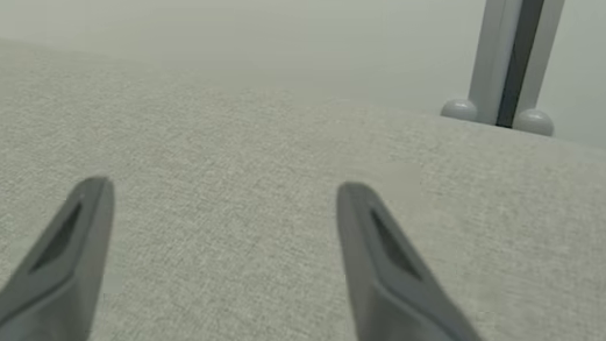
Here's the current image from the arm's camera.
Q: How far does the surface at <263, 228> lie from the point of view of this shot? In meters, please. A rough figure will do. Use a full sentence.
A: In this image, the depth of the surface at <263, 228> is roughly 0.27 m.
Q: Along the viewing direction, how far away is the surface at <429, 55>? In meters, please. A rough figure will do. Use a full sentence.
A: The depth of the surface at <429, 55> is 0.67 m.
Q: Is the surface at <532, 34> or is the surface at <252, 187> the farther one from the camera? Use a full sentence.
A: Between the surface at <532, 34> and the surface at <252, 187>, the object deeper in the scene is the surface at <532, 34>.
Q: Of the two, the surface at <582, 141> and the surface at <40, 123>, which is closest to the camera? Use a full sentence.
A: Comparing the surface at <582, 141> and the surface at <40, 123>, the smaller distance from the camera belongs to the surface at <40, 123>.
